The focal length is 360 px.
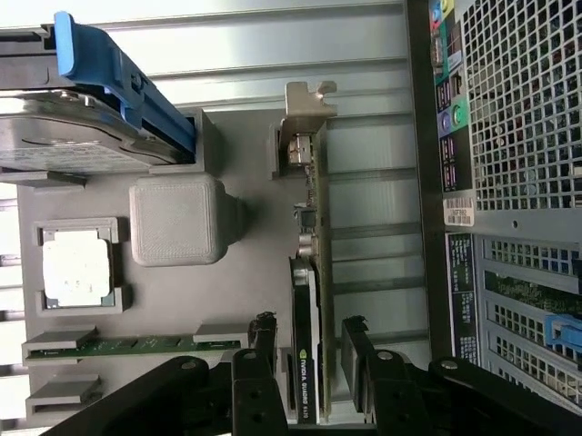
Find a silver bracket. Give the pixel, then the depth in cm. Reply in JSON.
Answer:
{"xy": [305, 110], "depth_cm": 13.1}

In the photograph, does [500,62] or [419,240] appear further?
[419,240]

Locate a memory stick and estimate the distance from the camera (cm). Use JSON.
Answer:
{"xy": [136, 345], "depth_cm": 23.4}

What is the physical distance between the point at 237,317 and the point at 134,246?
15.3 centimetres

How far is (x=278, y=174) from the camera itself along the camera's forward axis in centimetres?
24.3

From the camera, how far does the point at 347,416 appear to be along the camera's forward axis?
0.855ft

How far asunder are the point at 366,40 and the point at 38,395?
32.8 centimetres

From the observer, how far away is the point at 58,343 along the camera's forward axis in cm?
22.5

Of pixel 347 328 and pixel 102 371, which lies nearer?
pixel 347 328

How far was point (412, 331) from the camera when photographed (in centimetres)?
25.9

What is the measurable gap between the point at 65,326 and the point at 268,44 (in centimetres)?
24.5

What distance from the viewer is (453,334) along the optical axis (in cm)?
24.4

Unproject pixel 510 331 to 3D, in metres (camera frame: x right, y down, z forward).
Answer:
(0.131, 0.065, 0.210)

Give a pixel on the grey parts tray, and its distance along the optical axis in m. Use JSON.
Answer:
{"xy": [245, 272], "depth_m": 0.252}

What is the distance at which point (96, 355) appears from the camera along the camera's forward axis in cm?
22.3

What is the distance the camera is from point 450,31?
0.696 ft

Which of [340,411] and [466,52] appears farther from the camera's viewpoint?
[340,411]

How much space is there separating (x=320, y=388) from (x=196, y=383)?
0.10 m

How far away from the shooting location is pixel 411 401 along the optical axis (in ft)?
0.26

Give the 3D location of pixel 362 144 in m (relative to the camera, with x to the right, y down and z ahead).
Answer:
(0.052, -0.056, 0.256)

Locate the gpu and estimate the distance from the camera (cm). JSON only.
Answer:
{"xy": [308, 272], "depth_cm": 17.9}
